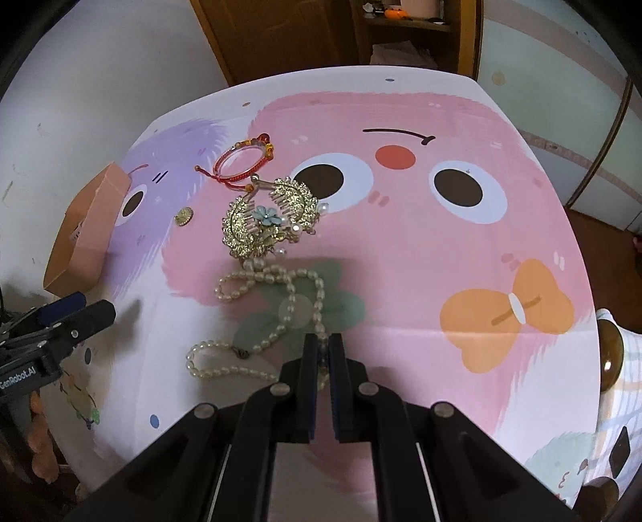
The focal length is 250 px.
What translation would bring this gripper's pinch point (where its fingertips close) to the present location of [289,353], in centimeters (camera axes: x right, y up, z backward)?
(-1.9, -0.7, -0.3)

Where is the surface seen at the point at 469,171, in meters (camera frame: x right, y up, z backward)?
(0.125, 0.089, -0.166)

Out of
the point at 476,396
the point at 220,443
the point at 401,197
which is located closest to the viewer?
the point at 220,443

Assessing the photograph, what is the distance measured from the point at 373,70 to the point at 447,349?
15.82 inches

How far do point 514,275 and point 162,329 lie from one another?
25.1cm

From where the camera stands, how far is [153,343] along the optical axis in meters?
0.150

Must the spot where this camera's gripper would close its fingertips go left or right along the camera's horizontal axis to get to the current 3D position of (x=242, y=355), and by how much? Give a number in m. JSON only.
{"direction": "left", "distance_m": 0.048}

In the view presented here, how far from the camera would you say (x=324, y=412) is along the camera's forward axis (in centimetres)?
11.6

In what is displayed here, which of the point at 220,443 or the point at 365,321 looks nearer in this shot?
the point at 220,443

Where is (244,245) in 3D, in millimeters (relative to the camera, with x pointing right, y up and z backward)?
(-54, 22, -166)

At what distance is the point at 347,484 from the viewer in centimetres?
9.6

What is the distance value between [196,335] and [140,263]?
110 mm

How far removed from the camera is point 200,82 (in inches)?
36.98

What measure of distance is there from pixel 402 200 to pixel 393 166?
39 millimetres

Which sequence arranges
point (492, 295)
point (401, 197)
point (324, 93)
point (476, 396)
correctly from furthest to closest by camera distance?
point (324, 93), point (401, 197), point (492, 295), point (476, 396)

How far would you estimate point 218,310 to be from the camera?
152 millimetres

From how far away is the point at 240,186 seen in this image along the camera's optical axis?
191 millimetres

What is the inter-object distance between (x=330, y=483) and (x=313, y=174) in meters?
0.215

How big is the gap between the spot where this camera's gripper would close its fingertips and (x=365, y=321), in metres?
0.026

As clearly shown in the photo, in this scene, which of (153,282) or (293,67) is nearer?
(153,282)

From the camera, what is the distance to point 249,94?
0.304 metres

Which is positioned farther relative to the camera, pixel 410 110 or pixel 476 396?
pixel 410 110

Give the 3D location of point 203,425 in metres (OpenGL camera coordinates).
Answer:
(-0.036, -0.045, -0.058)

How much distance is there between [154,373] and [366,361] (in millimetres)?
150

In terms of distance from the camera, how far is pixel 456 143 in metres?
0.183

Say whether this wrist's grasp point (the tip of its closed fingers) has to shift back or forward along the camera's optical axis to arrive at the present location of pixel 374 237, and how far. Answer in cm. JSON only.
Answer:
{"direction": "forward", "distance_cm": 2.5}

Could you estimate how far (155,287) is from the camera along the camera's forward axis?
17.1 centimetres
